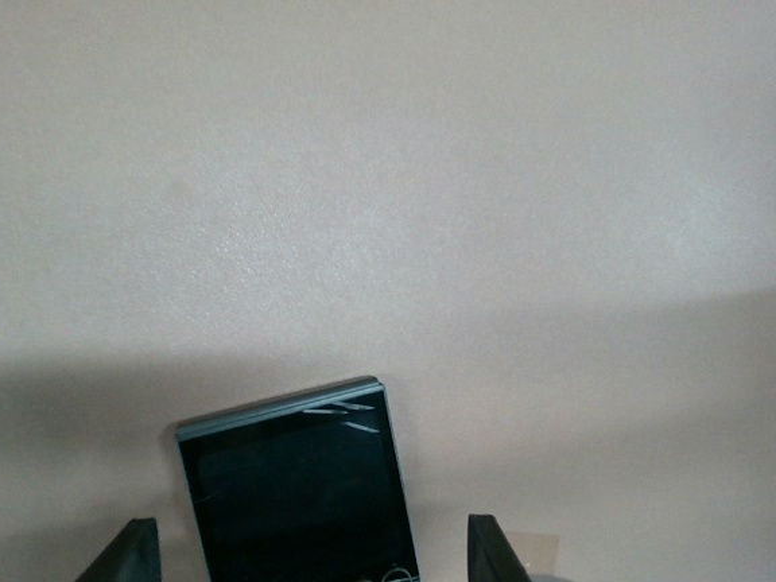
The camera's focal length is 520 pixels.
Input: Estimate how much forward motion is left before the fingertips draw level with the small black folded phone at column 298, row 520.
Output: About 0.6 in
